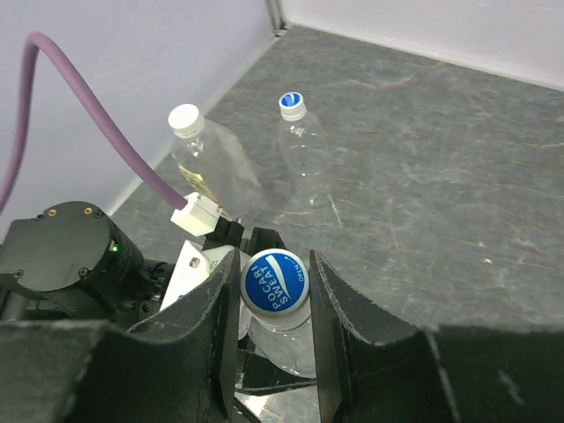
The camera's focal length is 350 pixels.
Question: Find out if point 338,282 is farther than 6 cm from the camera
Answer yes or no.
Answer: Yes.

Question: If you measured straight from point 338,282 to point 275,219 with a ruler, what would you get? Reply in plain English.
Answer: approx 48.1 cm

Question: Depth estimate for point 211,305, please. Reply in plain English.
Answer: 8.9 cm, roughly.

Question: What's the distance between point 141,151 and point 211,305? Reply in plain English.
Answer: About 74.2 cm, straight-line.

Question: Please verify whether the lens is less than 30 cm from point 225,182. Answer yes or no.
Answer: No.

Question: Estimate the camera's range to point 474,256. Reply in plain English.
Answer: Its depth is about 48.3 cm.

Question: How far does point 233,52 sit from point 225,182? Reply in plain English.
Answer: That's roughly 48.9 cm.

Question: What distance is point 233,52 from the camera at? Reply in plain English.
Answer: 83.2 cm.

